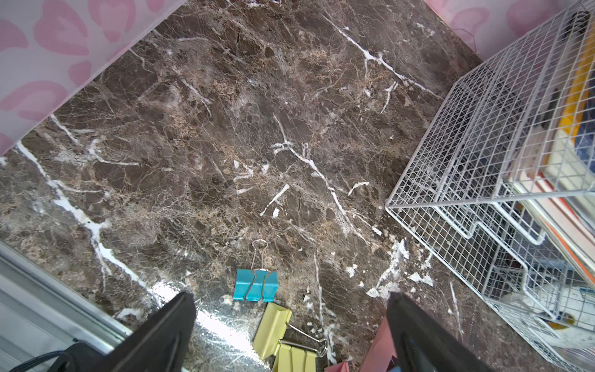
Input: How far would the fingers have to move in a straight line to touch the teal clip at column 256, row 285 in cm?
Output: Around 16.4cm.
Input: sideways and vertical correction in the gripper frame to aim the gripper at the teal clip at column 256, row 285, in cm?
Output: Left 4.0cm, down 11.9cm.
